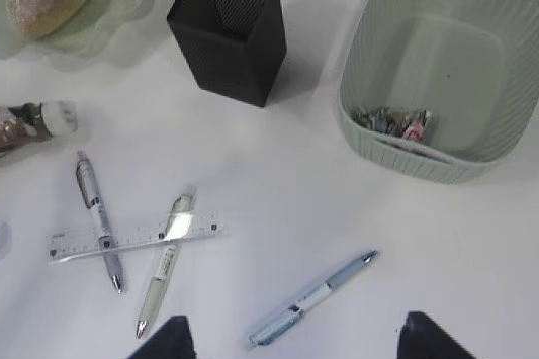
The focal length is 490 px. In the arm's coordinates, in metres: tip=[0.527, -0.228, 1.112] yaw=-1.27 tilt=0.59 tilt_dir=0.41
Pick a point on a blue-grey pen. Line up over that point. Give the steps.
Blue-grey pen: at (294, 312)
Spot straight below the gripper: (314, 311)
Error right in the image ≈ -0.017 m
Error up in the image ≈ -0.001 m
Image right, in the arm's axes = (cos(yaw), sin(yaw)) = (cos(-1.27), sin(-1.27)) = (0.296, -0.955)
Image up, in the arm's axes = (-sin(yaw), cos(yaw)) = (0.955, 0.296)
Move = error right × image right + error up × image up = -0.017 × (0.296, -0.955) + (-0.001) × (0.955, 0.296) = (-0.006, 0.016) m
Goal = tip + move = (0.527, -0.228) + (-0.006, 0.016) = (0.521, -0.212) m
Length of the move = √((-0.006)² + 0.016²) = 0.017 m
Lined up already (within 0.02 m)? 0.017 < 0.02, so yes
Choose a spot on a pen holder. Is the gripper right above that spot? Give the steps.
Pen holder: at (230, 39)
Spot straight below the gripper: (314, 311)
Error right in the image ≈ -0.062 m
Error up in the image ≈ 0.216 m
Image right, in the arm's axes = (cos(yaw), sin(yaw)) = (cos(-1.27), sin(-1.27)) = (0.296, -0.955)
Image up, in the arm's axes = (-sin(yaw), cos(yaw)) = (0.955, 0.296)
Move = error right × image right + error up × image up = -0.062 × (0.296, -0.955) + 0.216 × (0.955, 0.296) = (0.188, 0.123) m
Goal = tip + move = (0.527, -0.228) + (0.188, 0.123) = (0.715, -0.105) m
Length of the move = √(0.188² + 0.123²) = 0.225 m
Lined up (within 0.02 m)? 0.225 ≥ 0.02, so no
